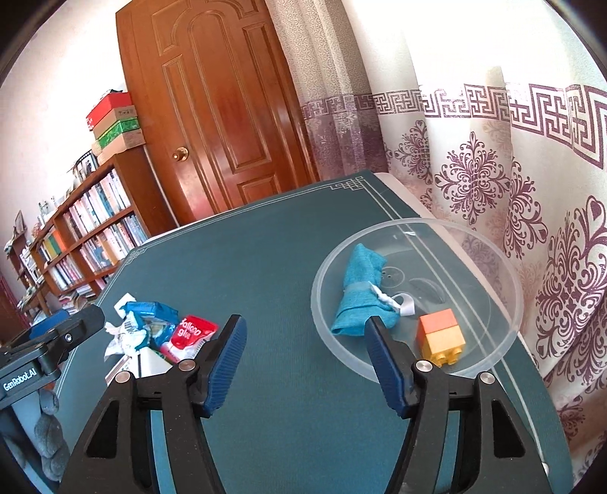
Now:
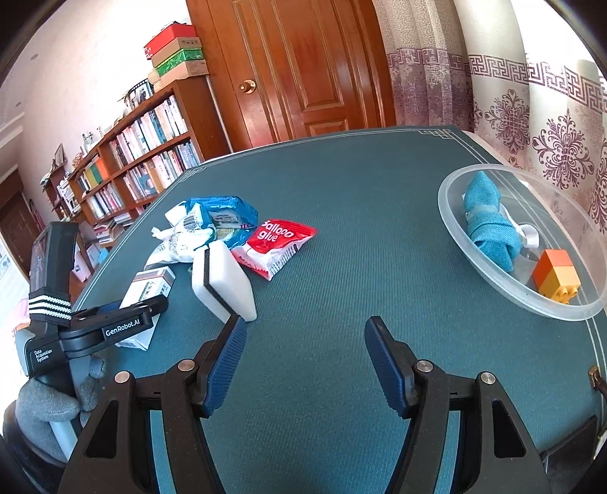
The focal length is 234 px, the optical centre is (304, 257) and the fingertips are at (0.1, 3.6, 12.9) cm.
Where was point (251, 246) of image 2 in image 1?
[173, 343]
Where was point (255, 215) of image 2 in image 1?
[175, 314]
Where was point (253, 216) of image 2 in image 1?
[173, 316]
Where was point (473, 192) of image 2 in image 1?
[350, 268]
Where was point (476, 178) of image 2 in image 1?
[353, 253]
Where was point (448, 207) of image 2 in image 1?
[319, 292]
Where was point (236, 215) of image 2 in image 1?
[159, 319]
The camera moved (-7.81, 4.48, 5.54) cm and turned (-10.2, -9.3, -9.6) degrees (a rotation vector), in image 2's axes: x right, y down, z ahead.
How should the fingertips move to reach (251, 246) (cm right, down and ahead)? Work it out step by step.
Same point in image 1: (173, 343)
Lens distortion: too large to triangulate
Depth by eye ~ 22.1 cm
Right of the camera = (x - centre x) * depth / focal length = (251 - 304) * 22.1 / 234 = -5.0 cm
Down from the camera = (y - centre y) * depth / focal length = (246 - 257) * 22.1 / 234 = -1.0 cm
Offset = (right, down, depth) - fingertips = (-5.0, -1.0, 22.1) - (0.1, 3.6, 12.9) = (-5.1, -4.6, 9.2) cm
Would closing now pinch that exact spot? no
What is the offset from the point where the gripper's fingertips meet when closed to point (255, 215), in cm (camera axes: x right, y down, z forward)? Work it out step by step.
Same point in image 1: (175, 314)
Lens distortion: too large to triangulate
Depth by eye ~ 24.9 cm
Right of the camera ~ -5.4 cm
Down from the camera ~ -4.6 cm
Offset = (right, down, depth) - fingertips = (-5.4, -4.6, 24.9) - (0.1, 3.6, 12.9) = (-5.5, -8.2, 12.0) cm
Would closing now pinch that exact spot? no
